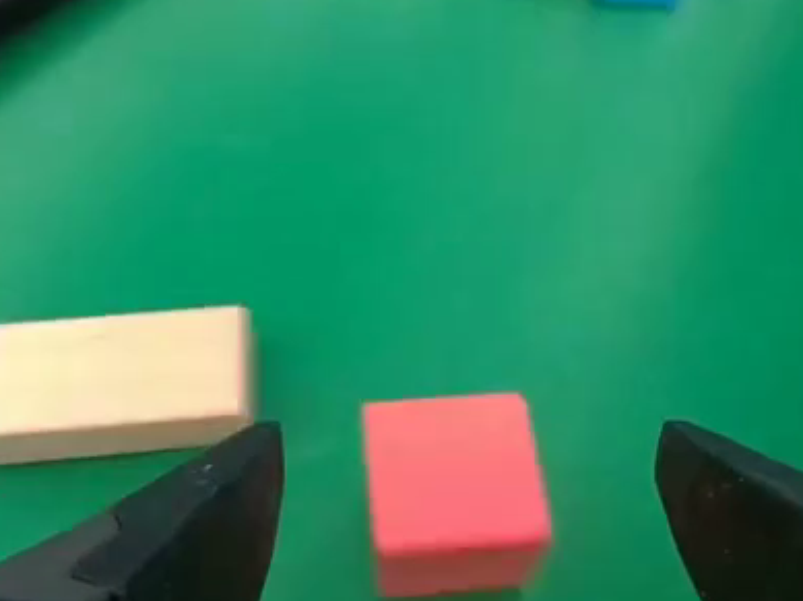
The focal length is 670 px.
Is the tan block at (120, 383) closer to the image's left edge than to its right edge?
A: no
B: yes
B
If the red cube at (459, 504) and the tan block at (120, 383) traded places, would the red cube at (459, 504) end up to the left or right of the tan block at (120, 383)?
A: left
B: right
A
